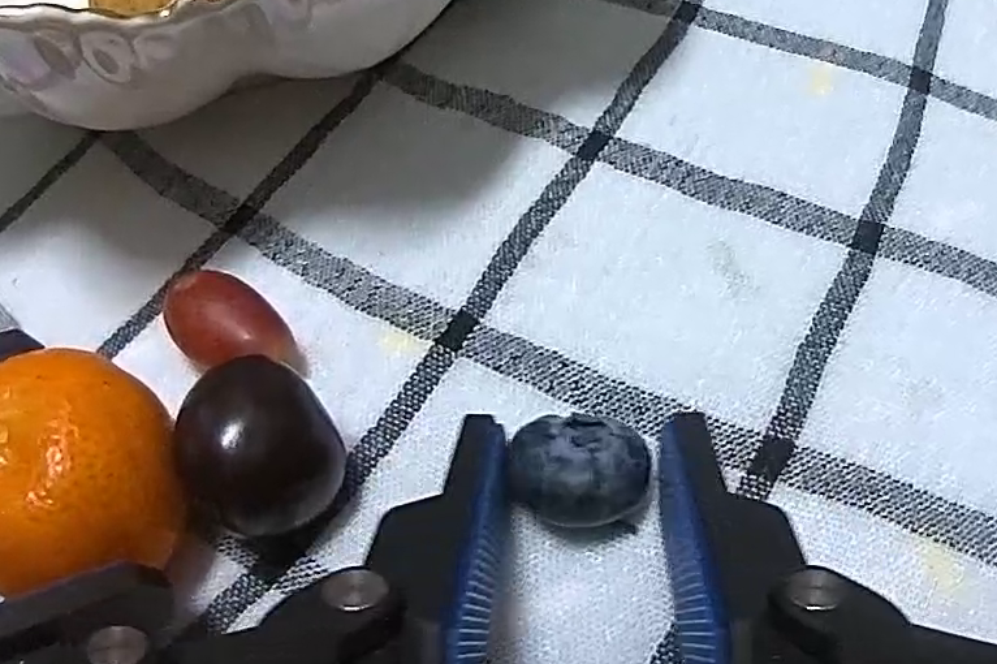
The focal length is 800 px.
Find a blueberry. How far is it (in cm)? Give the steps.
Pixel: (581, 473)
Endpoints: (579, 414), (579, 527)
Span in pixels = 527 − 414 = 113 px
Real span ≈ 1.7 cm
Distance from the camera = focal length × real span ÷ span in pixels = 800 × 1.7 ÷ 113 = 12.0 cm
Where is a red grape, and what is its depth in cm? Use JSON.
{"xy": [219, 320], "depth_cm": 12.9}
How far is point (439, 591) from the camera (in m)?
0.08
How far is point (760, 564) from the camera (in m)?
0.08
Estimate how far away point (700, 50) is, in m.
0.19
